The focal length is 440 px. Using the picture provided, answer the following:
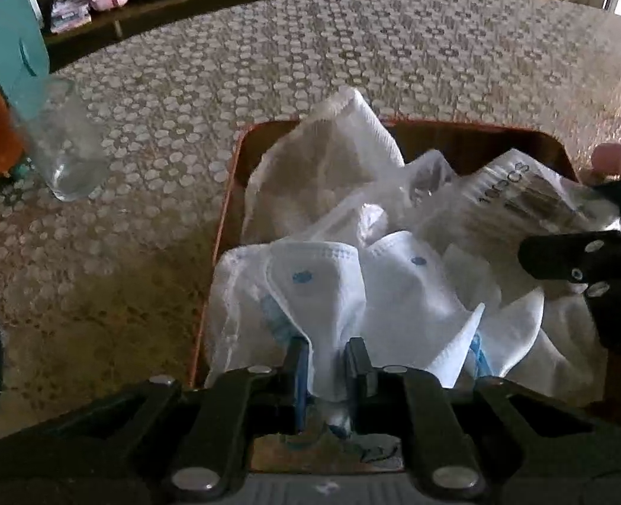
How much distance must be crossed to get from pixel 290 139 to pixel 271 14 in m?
0.304

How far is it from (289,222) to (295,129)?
5.0 centimetres

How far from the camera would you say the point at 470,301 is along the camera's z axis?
0.170 meters

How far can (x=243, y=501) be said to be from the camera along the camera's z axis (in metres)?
0.057

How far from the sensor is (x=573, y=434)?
0.068m

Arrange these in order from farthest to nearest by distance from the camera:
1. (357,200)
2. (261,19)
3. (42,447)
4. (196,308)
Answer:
(261,19) > (196,308) > (357,200) > (42,447)

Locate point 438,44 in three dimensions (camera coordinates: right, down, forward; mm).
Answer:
(127, -208, 397)

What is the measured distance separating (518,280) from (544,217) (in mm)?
31

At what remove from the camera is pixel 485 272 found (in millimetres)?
173

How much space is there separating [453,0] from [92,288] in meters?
0.506

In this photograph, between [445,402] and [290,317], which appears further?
[290,317]

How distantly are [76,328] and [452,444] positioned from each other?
9.24 inches

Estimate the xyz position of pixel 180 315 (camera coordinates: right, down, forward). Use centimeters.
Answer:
(-7.3, 3.5, 23.9)

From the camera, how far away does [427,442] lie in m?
0.068

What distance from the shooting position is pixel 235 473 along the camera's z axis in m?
0.062

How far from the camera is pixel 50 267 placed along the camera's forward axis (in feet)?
0.862

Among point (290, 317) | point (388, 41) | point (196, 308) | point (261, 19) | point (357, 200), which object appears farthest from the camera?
point (261, 19)

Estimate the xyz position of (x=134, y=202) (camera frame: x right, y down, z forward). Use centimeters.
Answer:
(-12.3, -3.5, 29.1)

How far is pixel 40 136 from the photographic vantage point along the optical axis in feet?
0.819

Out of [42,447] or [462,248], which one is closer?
[42,447]

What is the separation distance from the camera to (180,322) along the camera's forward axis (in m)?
0.237

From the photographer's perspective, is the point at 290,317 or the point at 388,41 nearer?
the point at 290,317

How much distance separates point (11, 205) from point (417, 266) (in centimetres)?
31.5
